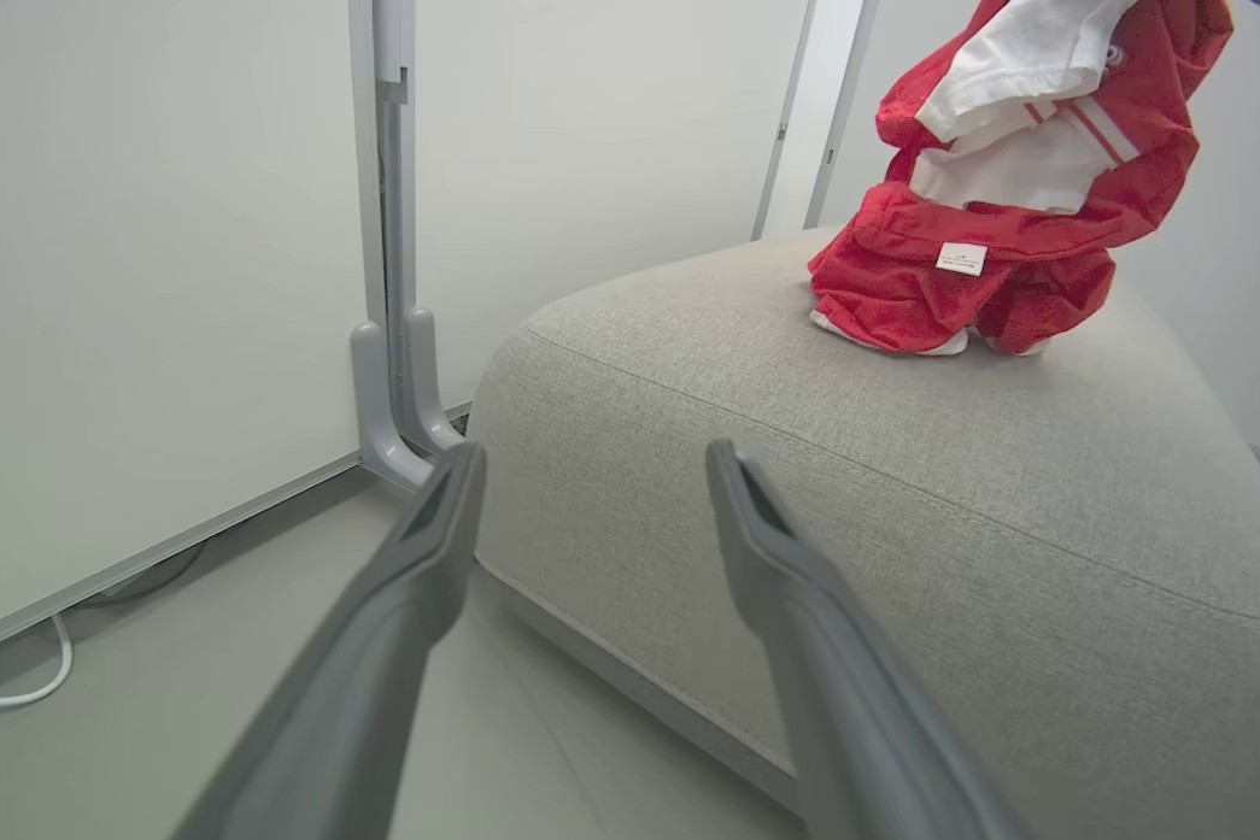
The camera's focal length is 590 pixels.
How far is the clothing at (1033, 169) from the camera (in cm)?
35.6
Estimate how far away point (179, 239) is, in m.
0.480
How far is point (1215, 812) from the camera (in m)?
0.258
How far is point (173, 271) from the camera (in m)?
0.484
